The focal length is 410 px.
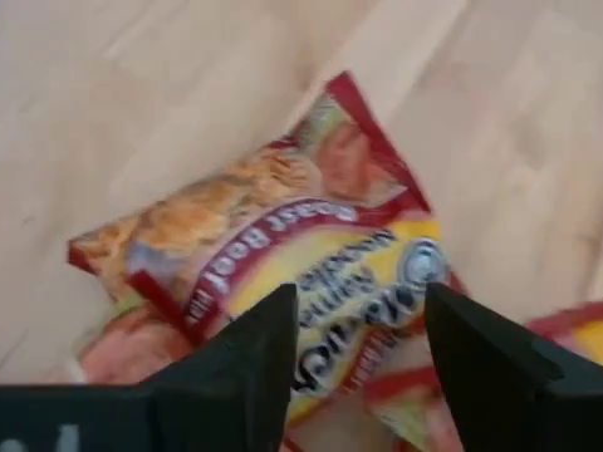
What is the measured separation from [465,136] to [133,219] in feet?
0.541

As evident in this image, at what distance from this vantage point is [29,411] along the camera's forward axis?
0.036 meters

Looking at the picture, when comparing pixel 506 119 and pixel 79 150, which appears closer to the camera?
pixel 79 150

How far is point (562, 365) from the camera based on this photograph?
0.060 meters

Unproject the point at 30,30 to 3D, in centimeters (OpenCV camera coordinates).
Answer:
(-12.3, -8.9, 19.3)

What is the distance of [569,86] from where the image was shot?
229 mm

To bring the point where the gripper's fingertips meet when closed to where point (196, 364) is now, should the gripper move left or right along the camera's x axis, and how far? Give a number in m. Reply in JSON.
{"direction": "left", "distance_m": 0.034}

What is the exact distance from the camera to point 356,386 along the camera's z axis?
13.7cm

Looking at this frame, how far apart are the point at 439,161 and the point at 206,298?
13.6 cm

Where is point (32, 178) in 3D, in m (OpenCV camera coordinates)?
(-0.112, -0.020, 0.177)

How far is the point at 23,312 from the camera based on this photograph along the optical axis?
0.537 ft

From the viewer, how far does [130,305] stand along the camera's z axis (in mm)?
142

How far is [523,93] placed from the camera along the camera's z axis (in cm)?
22.3

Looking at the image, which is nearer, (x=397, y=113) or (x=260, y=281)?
(x=260, y=281)

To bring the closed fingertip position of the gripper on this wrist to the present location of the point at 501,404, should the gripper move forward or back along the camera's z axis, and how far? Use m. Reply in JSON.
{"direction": "back", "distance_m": 0.041}

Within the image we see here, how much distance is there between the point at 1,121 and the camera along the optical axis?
0.595 ft

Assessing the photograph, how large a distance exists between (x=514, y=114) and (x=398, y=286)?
0.144 metres

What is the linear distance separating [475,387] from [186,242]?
0.101 m

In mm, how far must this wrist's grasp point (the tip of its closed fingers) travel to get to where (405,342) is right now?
47

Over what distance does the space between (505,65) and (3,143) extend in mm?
254

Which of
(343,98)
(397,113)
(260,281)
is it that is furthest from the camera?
(397,113)

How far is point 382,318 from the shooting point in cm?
13.6

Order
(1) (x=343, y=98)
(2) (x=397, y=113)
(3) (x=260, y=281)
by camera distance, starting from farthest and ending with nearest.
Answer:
(2) (x=397, y=113) > (1) (x=343, y=98) > (3) (x=260, y=281)

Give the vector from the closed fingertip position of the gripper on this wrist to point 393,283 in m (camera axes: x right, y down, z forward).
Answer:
(0.013, 0.000, 0.028)

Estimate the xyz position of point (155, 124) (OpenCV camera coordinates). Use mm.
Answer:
(-66, -46, 190)

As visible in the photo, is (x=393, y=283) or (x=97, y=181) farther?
(x=97, y=181)

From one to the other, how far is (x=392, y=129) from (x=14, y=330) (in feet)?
0.605
